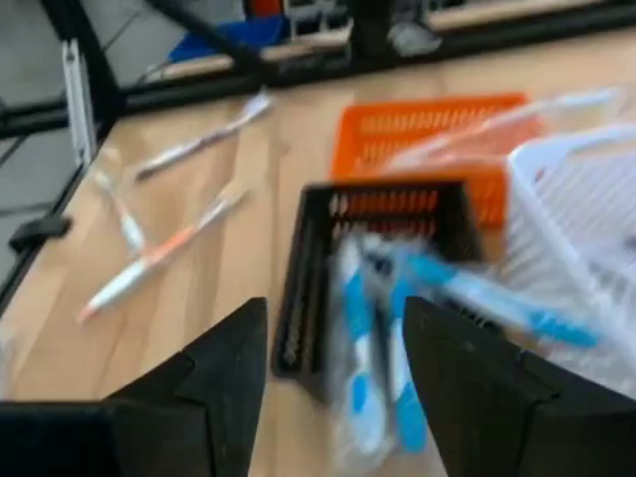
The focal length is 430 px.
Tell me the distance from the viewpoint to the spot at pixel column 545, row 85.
47.5 cm or so.
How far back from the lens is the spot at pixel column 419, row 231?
About 32.0 cm.
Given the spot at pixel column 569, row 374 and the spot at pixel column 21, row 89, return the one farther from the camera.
That would be the spot at pixel column 21, row 89.
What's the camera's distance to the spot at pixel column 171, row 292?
Roughly 32.5 cm from the viewpoint.
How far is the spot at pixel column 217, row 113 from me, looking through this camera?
The depth is 54.0 cm.
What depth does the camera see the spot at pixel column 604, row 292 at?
It's about 27.3 cm away.
